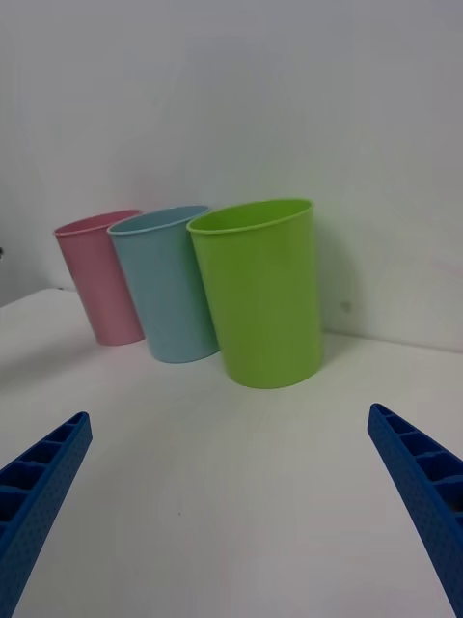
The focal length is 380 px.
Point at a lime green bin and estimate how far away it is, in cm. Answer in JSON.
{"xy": [259, 277], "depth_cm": 44.2}
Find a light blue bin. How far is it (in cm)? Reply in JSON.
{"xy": [159, 265], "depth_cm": 54.0}
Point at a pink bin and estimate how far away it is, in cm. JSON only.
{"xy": [89, 252], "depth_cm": 64.1}
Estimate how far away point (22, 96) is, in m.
0.818
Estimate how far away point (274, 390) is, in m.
0.512
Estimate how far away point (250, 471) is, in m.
0.394
